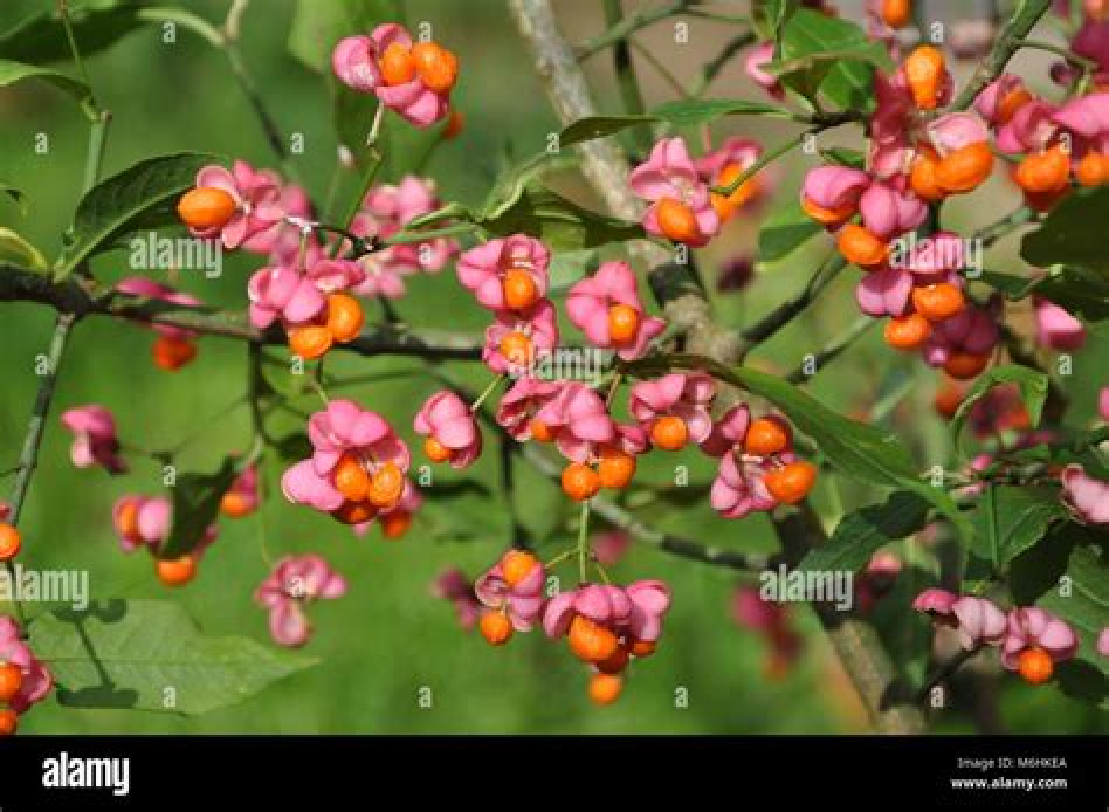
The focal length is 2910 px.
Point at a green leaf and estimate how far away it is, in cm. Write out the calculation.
Position in the image: (836, 436)
Edge pixels: (667, 356), (969, 525)
Span in the image = √((969 − 667)² + (525 − 356)²) = 346 px
Physical span ≈ 4.2 cm
Depth = focal length × physical span / span in the image = 2910 × 4.2 / 346 = 35.3 cm
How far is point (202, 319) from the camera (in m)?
0.410
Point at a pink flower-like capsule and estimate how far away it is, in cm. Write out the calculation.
Position in the image: (349, 464)
Edge pixels: (310, 506), (387, 422)
Span in the image = √((387 − 310)² + (506 − 422)²) = 114 px
Physical span ≈ 1.5 cm
Depth = focal length × physical span / span in the image = 2910 × 1.5 / 114 = 38.3 cm
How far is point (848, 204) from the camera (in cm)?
36.5
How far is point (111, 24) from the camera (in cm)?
45.9
